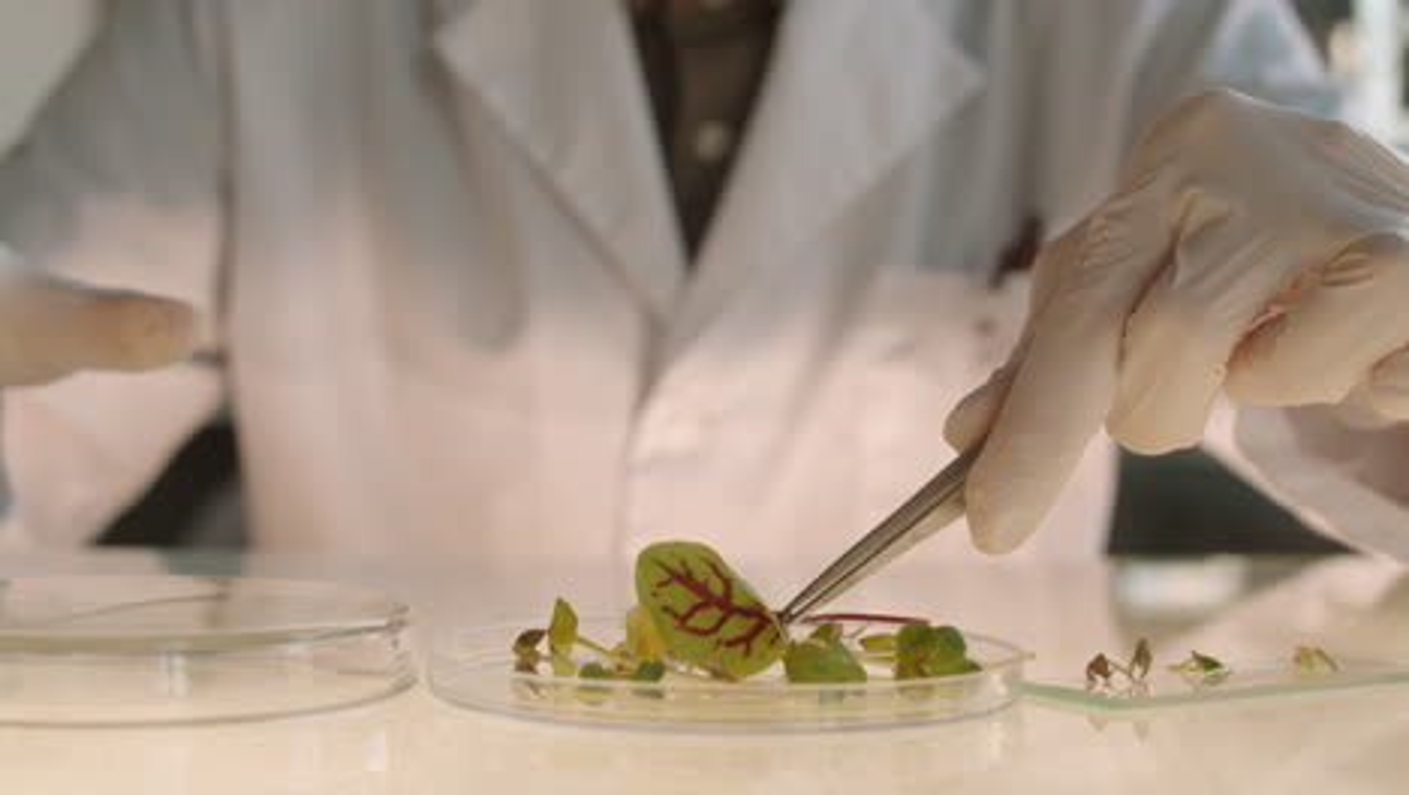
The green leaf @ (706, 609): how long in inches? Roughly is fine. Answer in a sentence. In the real world, the longest dimension of the green leaf @ (706, 609) is about 1 in.
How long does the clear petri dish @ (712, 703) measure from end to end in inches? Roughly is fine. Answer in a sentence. Measured end to end, the clear petri dish @ (712, 703) is approximately 3 in.
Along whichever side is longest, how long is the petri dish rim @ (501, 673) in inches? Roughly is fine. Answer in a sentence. The estimate for the length of the petri dish rim @ (501, 673) is 4 in.
